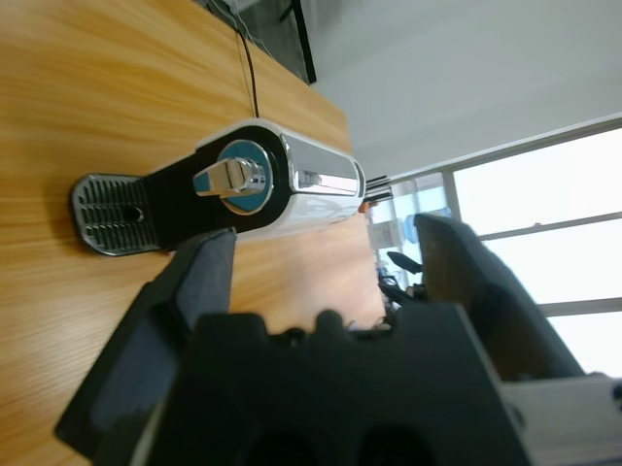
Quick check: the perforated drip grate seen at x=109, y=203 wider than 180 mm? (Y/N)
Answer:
N
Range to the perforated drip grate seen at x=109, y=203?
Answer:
288 mm
